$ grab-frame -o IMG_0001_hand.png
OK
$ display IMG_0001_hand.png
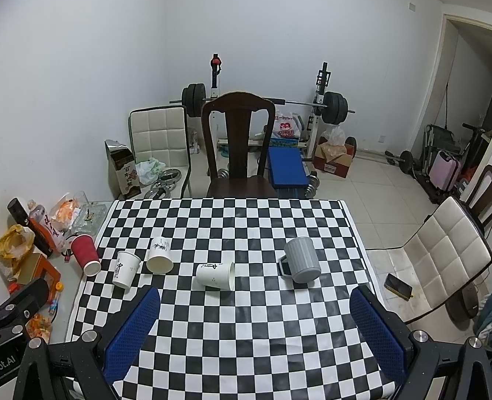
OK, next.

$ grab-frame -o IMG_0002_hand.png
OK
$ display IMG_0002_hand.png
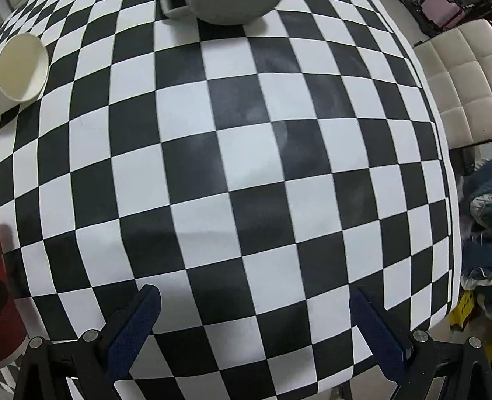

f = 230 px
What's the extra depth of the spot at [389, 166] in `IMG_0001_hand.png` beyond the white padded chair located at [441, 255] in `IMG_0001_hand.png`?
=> 6.0 ft
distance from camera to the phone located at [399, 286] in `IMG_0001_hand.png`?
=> 2.8 ft
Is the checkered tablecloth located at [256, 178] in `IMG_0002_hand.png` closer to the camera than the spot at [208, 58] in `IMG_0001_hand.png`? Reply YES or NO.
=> YES
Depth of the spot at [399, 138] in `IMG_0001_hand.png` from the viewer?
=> 8.2 ft
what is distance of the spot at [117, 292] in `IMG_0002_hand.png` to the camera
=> 0.4 ft
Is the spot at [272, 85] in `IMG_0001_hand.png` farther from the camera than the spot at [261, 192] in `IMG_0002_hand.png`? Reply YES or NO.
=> YES
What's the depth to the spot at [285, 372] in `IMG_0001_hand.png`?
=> 1.3 ft
